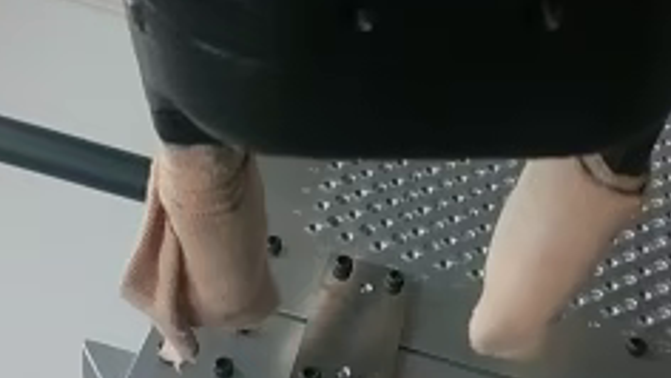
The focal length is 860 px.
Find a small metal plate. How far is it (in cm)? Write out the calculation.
Pixel: (342, 376)
Endpoints: (307, 325), (397, 350)
Span in the image = sqrt((397 - 307)**2 + (350 - 325)**2) = 93 px
True span ~ 4.9 cm
Depth = focal length * true span / span in the image = 860 * 4.9 / 93 = 45.3 cm
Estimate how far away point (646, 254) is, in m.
0.54
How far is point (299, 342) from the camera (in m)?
0.44
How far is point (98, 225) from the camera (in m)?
1.43
